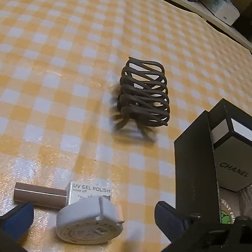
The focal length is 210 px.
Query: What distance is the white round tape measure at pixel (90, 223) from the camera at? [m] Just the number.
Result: 0.130
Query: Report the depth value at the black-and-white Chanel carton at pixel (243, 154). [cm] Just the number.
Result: 20.3
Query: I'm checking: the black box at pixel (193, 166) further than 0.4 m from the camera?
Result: No.
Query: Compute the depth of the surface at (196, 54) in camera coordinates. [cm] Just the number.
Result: 43.1
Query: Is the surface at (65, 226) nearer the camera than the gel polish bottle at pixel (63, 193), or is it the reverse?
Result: surface at (65, 226)
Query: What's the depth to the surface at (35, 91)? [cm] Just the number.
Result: 22.0
